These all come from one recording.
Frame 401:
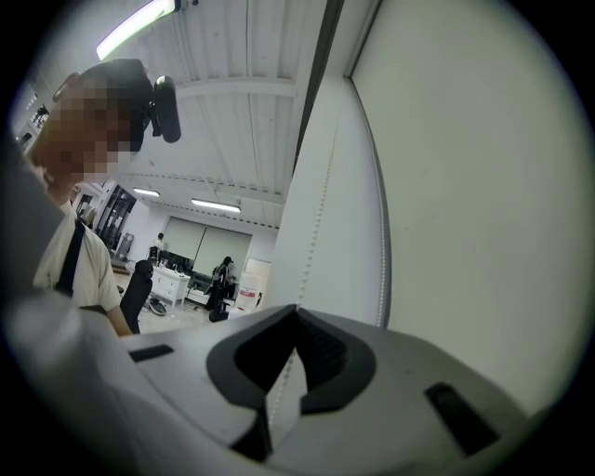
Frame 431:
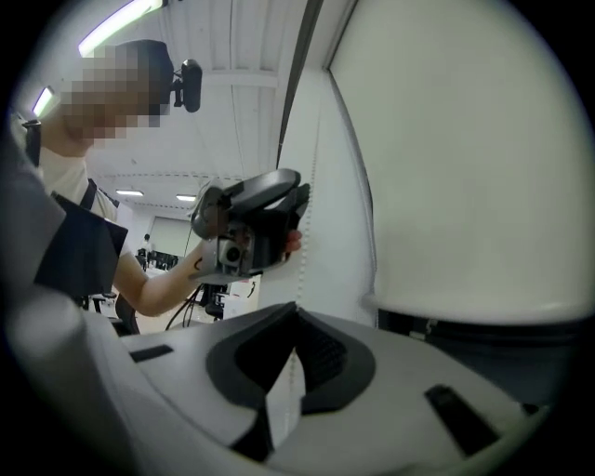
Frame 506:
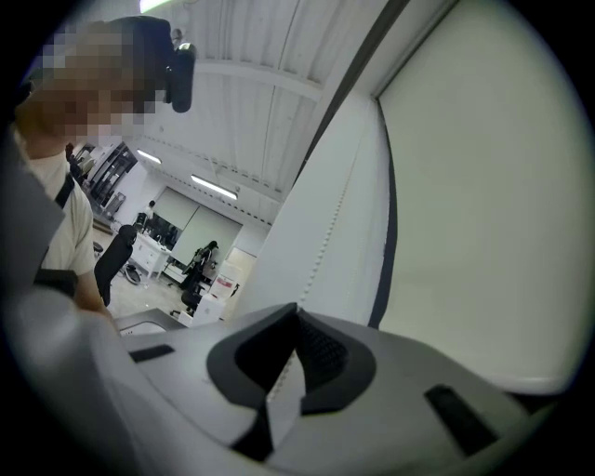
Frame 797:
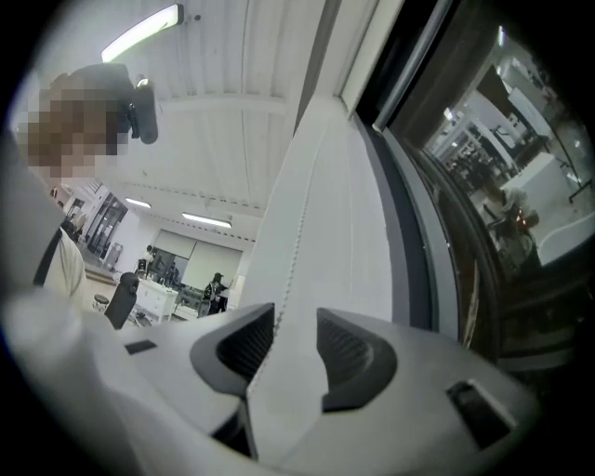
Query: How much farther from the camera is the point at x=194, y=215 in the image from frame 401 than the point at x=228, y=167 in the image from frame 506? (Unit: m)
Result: 1.53 meters.
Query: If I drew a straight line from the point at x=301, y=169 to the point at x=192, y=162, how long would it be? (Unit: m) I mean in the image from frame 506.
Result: 2.33 meters.
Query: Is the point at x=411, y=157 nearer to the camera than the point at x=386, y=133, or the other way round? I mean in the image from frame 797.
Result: The point at x=411, y=157.
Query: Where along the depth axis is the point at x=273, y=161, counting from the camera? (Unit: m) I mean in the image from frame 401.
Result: 1.77 meters.
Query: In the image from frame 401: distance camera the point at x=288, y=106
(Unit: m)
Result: 1.04 meters.
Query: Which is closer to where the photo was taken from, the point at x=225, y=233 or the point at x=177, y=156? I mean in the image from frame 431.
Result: The point at x=225, y=233.
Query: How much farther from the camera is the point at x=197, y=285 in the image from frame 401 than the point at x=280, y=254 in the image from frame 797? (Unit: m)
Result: 3.17 meters.
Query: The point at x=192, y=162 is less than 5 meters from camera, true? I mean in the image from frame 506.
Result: Yes.
